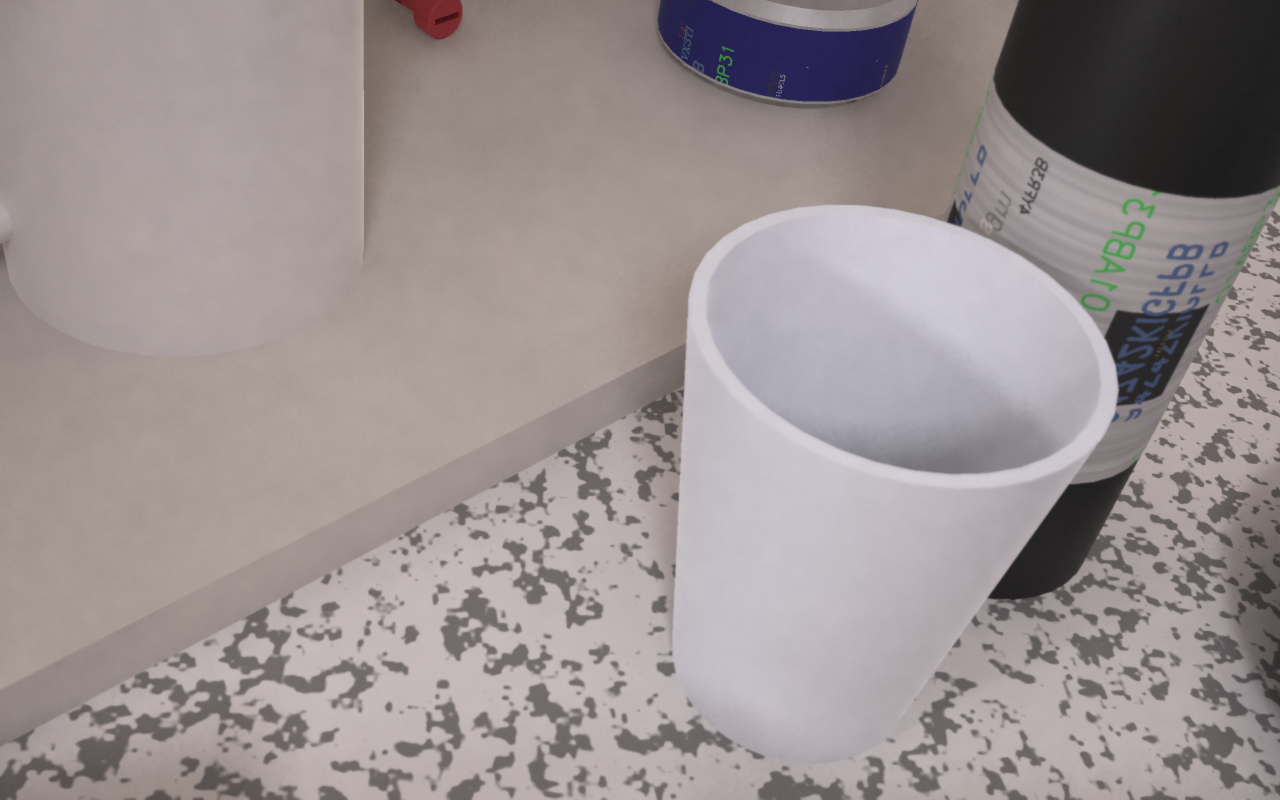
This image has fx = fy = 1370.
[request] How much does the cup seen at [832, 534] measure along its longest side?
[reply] 109 millimetres
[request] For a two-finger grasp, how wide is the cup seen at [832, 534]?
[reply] 69 millimetres
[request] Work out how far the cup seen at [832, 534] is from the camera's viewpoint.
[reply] 226 millimetres
